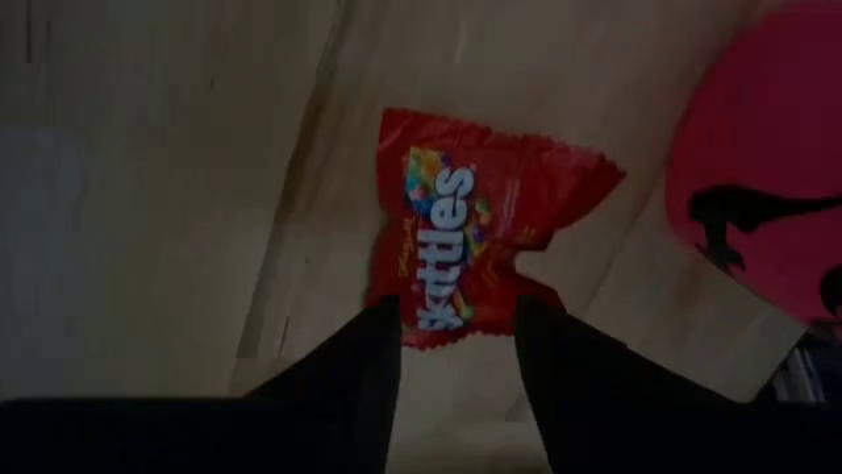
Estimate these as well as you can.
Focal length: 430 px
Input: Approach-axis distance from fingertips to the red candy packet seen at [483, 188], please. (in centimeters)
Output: 2.4 cm
